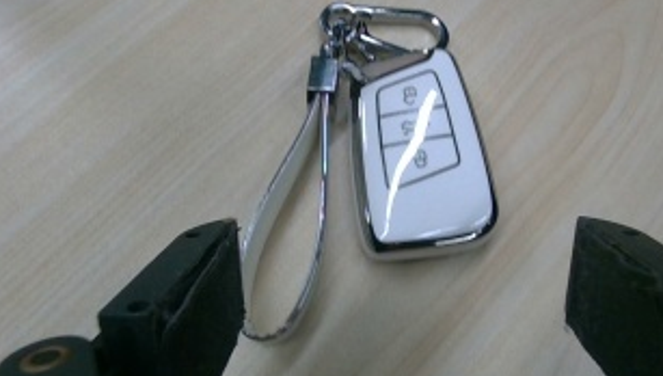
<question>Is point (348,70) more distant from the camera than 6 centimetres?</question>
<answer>Yes</answer>
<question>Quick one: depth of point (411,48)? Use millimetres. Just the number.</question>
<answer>170</answer>
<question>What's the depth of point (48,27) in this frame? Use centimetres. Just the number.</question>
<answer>17.6</answer>
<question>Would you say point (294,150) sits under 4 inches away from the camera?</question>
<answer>No</answer>
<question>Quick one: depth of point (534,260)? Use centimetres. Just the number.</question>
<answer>14.0</answer>
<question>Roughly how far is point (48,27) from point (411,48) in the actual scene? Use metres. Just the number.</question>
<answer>0.129</answer>
